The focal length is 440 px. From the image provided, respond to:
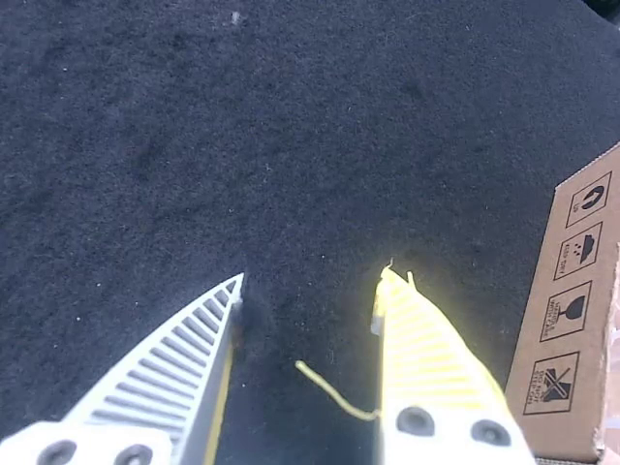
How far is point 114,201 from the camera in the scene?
17.7cm

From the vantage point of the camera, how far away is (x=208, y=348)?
0.10 meters

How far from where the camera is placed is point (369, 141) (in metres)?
0.22

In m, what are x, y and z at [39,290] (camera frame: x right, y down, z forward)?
(-0.092, 0.023, 0.157)

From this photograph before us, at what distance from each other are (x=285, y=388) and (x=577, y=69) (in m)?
0.28

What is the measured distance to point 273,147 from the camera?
206 mm

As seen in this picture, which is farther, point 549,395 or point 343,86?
point 343,86

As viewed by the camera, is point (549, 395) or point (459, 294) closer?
point (549, 395)

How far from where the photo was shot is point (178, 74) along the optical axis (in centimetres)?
21.2

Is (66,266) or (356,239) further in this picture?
(356,239)

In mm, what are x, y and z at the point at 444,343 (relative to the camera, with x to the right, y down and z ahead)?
(34, 28, 104)

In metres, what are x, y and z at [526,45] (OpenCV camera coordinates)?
(0.146, -0.116, 0.283)

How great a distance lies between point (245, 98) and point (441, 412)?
0.17 m

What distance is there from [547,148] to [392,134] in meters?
0.09

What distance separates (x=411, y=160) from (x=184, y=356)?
0.16 meters

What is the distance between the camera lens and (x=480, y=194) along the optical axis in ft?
0.73

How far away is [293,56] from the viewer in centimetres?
23.4

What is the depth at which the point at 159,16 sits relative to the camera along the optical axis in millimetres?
225

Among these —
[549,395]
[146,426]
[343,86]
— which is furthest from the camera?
[343,86]

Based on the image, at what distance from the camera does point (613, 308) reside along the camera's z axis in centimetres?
15.2

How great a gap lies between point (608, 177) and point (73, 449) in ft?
0.74

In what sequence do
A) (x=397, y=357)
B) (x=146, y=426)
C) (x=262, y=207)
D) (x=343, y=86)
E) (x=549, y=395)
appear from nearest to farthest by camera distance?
(x=146, y=426)
(x=397, y=357)
(x=549, y=395)
(x=262, y=207)
(x=343, y=86)

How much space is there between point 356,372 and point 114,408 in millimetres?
106
